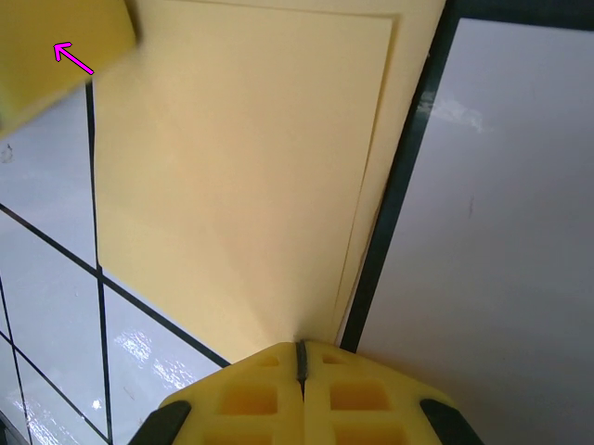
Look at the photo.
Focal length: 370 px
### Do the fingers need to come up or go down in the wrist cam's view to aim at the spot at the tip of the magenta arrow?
up

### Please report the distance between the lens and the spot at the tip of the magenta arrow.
about 3.1 inches

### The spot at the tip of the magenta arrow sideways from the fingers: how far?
left: 2.2 inches

